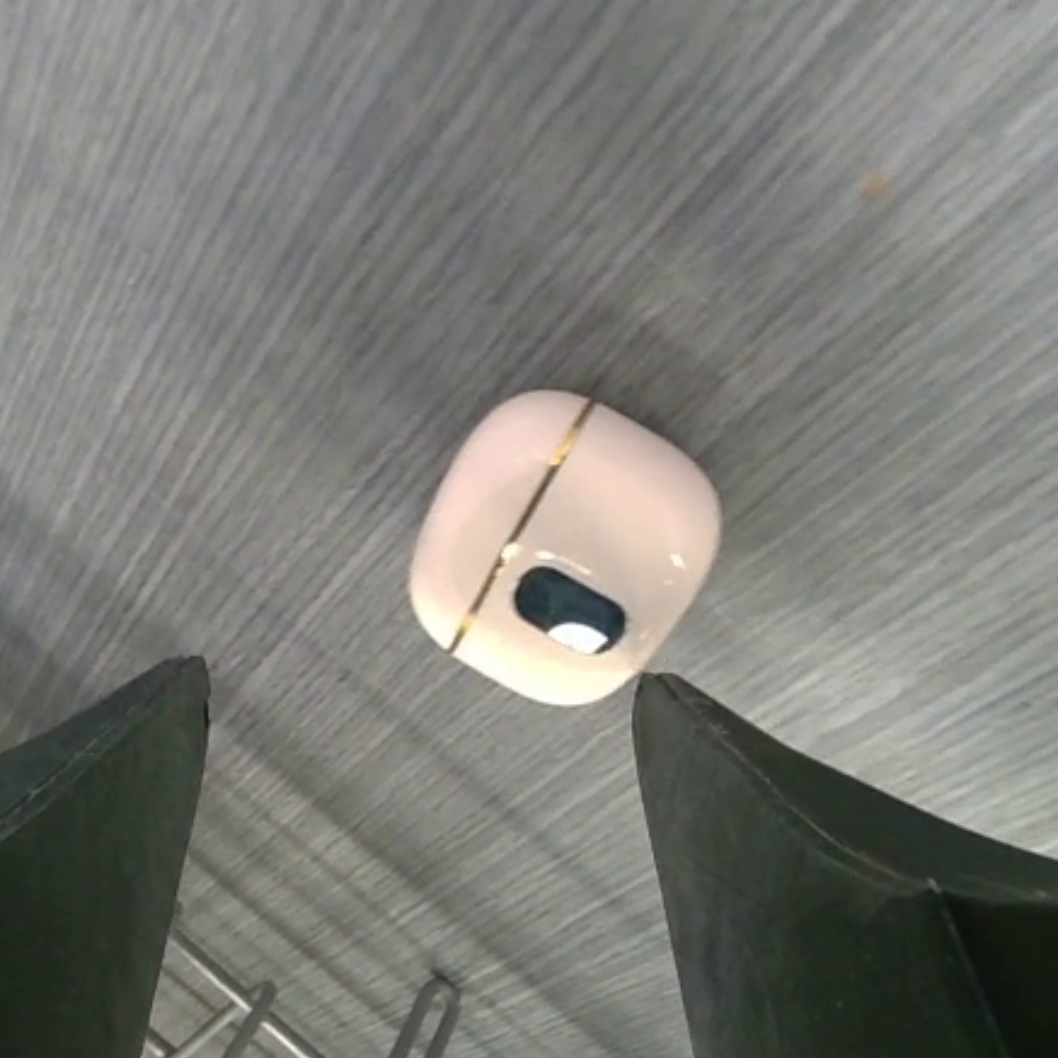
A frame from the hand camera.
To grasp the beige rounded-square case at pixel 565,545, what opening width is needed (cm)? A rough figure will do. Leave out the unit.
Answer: 4
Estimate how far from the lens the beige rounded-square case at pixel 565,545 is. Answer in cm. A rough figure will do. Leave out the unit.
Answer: 15
